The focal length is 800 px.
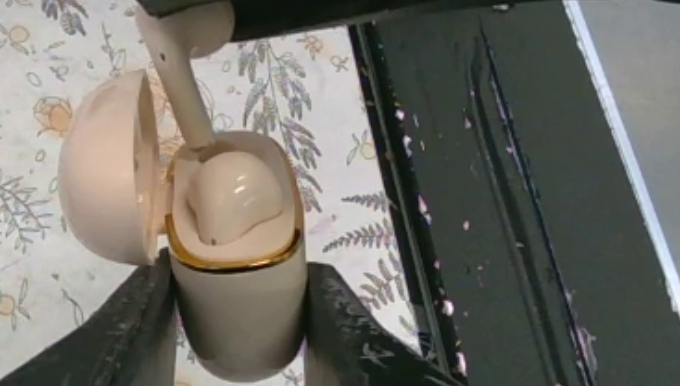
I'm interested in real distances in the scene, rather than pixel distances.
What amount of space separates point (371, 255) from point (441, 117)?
0.087m

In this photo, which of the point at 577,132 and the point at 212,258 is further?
the point at 577,132

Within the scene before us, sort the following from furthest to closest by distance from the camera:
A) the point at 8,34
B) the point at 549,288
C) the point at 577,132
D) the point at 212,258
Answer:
1. the point at 577,132
2. the point at 549,288
3. the point at 8,34
4. the point at 212,258

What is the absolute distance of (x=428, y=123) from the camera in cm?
41.4

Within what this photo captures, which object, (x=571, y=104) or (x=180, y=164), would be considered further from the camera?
(x=571, y=104)

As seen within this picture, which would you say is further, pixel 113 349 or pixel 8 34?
pixel 8 34

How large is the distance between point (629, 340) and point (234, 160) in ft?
1.041

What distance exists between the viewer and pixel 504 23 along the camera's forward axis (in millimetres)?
452

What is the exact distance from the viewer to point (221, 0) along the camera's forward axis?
0.130 m

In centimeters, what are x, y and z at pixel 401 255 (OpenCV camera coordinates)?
(2.8, 2.9, 38.1)

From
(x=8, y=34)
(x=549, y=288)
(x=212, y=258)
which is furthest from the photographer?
(x=549, y=288)

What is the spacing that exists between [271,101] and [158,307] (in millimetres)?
283

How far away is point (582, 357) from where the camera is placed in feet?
1.264

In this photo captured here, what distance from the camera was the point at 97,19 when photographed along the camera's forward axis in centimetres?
38.2

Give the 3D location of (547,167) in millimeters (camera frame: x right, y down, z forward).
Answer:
(105, -13, 422)

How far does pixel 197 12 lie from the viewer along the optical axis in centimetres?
14.0

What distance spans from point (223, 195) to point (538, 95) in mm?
342

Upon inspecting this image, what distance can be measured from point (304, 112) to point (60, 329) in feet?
0.516

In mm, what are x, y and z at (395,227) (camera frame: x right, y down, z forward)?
(25, 16, 386)

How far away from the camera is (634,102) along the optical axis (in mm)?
458

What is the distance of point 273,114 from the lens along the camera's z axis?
39.1 centimetres

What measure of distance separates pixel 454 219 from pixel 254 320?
0.279 m

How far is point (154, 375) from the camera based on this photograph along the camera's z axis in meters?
0.112
